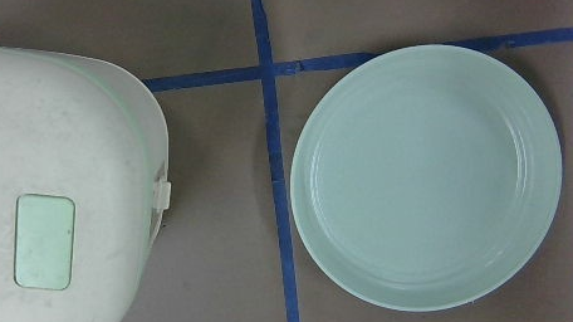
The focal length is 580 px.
(1) Please work out how wide the button seen at (44, 220) is. Report lengths in centimetres.
Solution: 2.5 cm.
(2) From end to end, how long is the button seen at (44, 220)?
(1) 4.4 cm
(2) 7.1 cm
Solution: (1) 4.4 cm
(3) What depth does the camera see the button seen at (44, 220) at?
(1) 16.9 cm
(2) 26.5 cm
(3) 41.6 cm
Solution: (2) 26.5 cm
